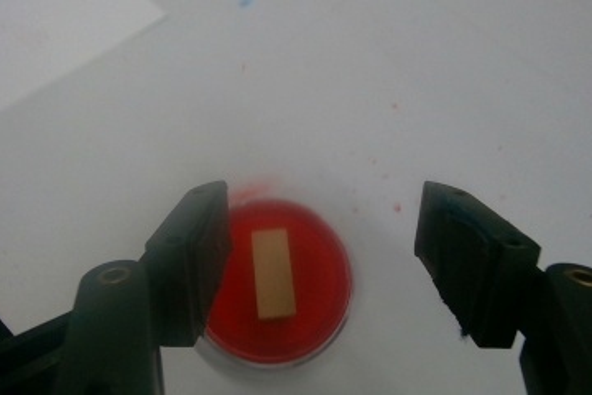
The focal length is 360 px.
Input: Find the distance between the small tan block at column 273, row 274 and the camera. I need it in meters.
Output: 0.150 m
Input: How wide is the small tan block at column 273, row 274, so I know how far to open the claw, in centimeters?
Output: 1.5 cm
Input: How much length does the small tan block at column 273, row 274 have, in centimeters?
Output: 3.9 cm
